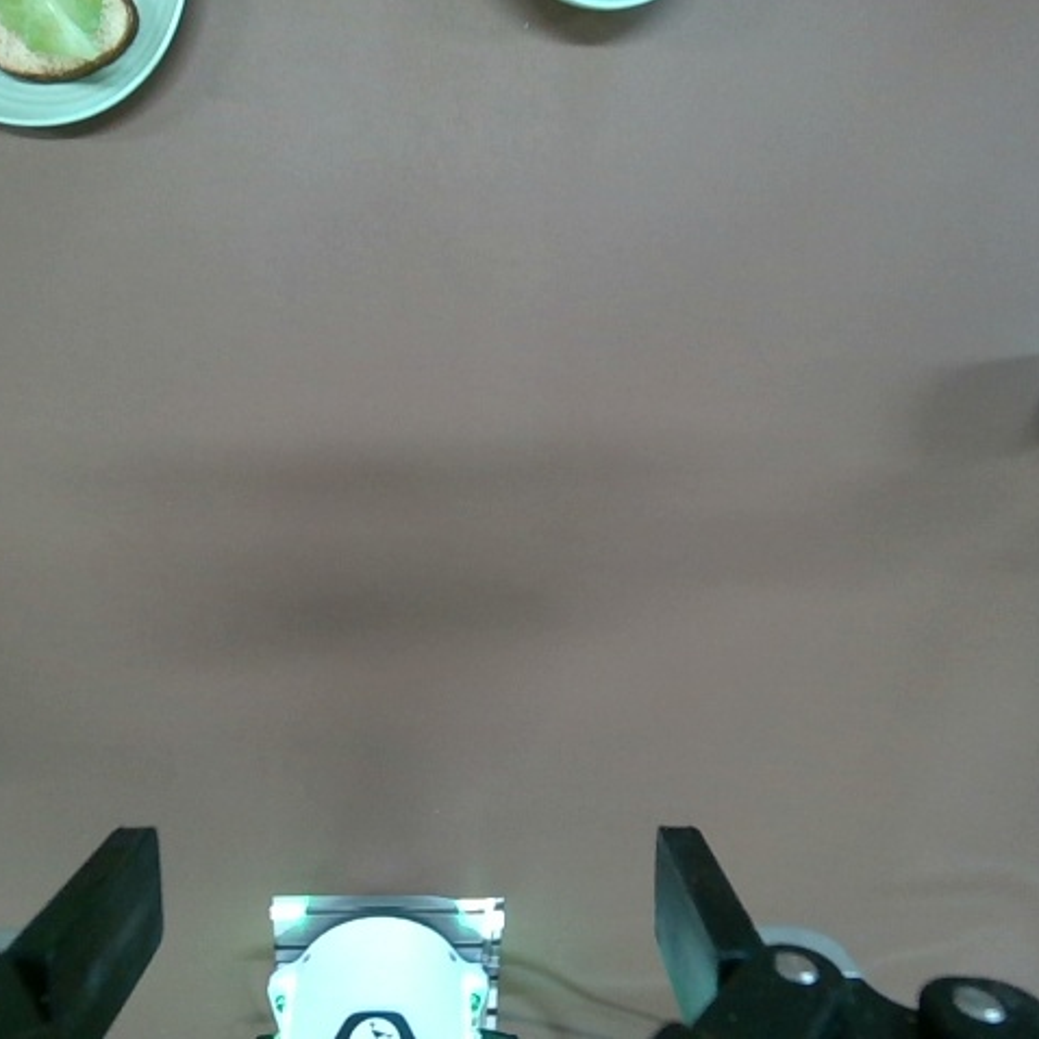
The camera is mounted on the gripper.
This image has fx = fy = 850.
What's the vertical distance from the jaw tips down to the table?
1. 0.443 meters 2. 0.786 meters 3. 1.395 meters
1

